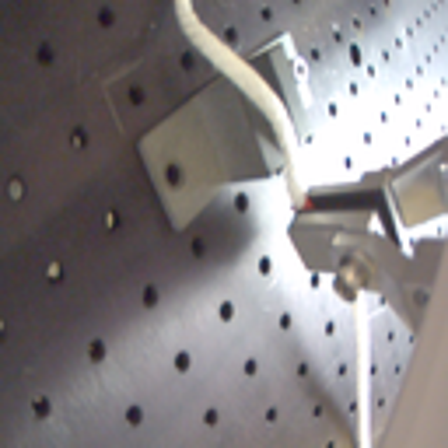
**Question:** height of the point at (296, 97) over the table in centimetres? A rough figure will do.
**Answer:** 3 centimeters

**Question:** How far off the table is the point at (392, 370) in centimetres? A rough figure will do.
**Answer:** 0 centimeters

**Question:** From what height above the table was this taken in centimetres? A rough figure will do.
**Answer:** 12 centimeters

